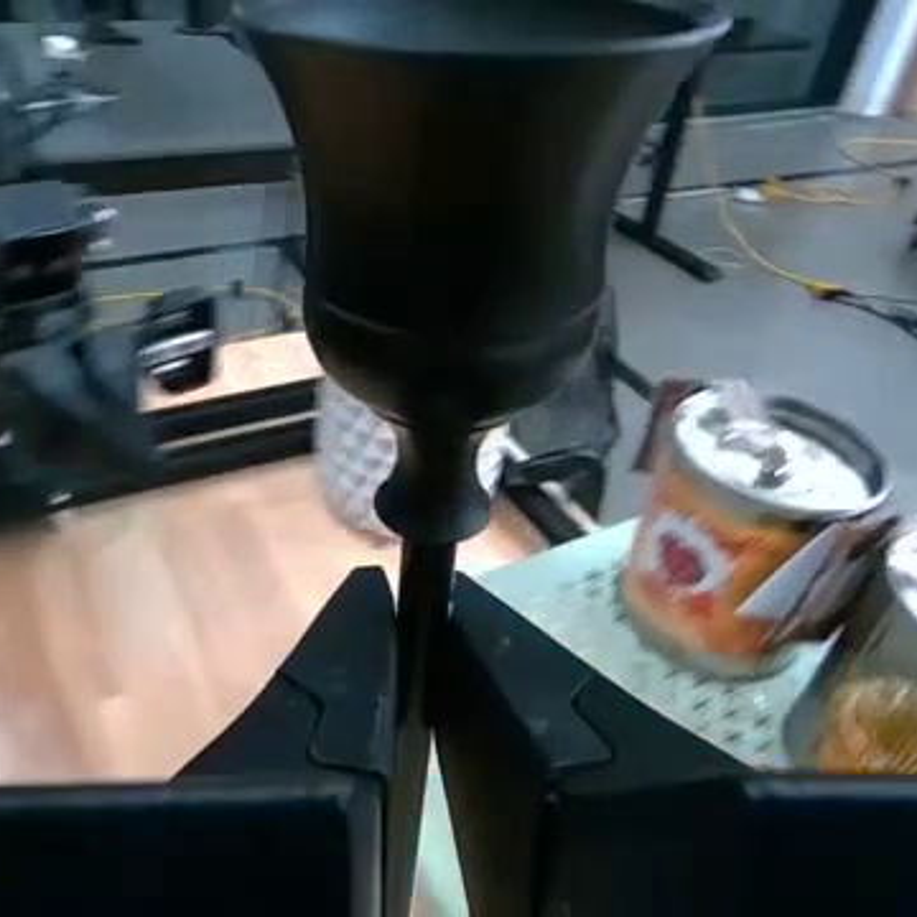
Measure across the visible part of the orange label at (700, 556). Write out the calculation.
Real size ≈ 5.1 cm
Edge pixels: (638, 535), (766, 580)
Apparent size = √((766 − 638)² + (580 − 535)²) = 136 px
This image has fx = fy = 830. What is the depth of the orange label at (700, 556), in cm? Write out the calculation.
Distance = focal length × real size / apparent size = 830 × 5.1 / 136 = 31.1 cm
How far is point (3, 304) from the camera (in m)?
0.378
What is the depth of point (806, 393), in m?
2.532
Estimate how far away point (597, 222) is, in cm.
7.4
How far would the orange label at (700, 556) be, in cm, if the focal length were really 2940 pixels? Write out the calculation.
Distance = focal length × real size / apparent size = 2940 × 5.1 / 136 = 110.2 cm
